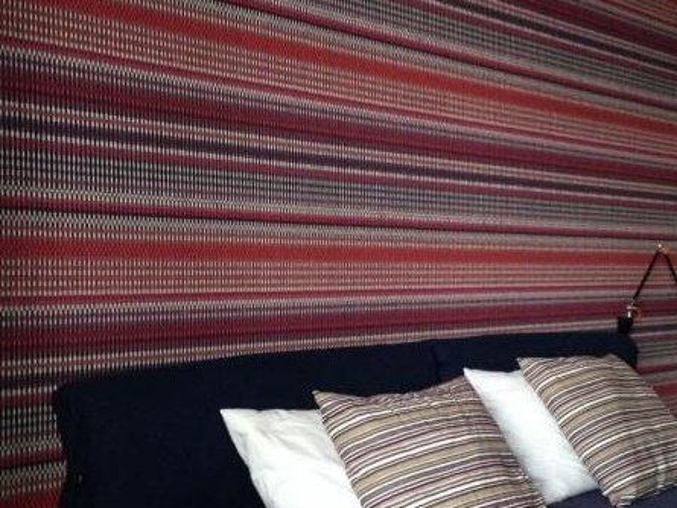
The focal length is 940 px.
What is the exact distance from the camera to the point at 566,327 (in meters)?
3.28

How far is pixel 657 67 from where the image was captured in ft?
12.1

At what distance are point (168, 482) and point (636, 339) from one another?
223 cm

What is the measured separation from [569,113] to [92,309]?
75.6 inches

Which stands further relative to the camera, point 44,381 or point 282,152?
point 282,152

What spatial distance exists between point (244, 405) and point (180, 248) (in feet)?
1.43

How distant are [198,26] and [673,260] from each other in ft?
7.58

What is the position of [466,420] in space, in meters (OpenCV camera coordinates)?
(0.28, 0.36, 2.02)

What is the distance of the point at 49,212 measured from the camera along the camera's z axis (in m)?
2.06

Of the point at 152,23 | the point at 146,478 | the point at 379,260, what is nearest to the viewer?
the point at 146,478

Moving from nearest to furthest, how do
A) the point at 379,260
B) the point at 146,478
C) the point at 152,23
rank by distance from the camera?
the point at 146,478
the point at 152,23
the point at 379,260

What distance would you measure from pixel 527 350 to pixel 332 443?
1.01 m

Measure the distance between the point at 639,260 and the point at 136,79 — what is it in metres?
2.20

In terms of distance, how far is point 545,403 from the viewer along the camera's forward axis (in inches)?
97.1

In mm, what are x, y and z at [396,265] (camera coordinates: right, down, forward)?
(169, 33, 2730)

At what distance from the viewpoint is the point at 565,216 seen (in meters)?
3.28

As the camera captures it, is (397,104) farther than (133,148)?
Yes

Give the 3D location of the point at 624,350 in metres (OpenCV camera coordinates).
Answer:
(0.98, 0.33, 3.18)

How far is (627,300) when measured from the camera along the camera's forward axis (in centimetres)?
354

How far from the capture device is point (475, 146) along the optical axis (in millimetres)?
2963

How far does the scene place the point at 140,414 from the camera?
75.5 inches

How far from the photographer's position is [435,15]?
2.85m

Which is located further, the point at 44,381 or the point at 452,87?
the point at 452,87
